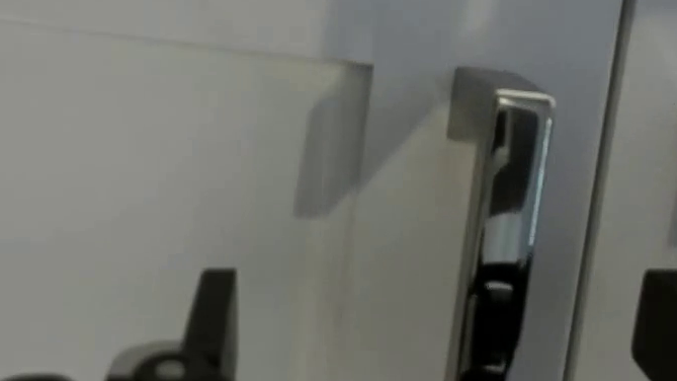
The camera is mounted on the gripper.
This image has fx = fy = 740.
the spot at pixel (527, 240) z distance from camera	6.0 in
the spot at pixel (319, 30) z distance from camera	7.0 in
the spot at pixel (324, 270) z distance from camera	7.2 in
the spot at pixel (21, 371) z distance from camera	7.0 in
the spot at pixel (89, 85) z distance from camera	6.9 in
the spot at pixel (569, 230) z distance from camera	7.3 in
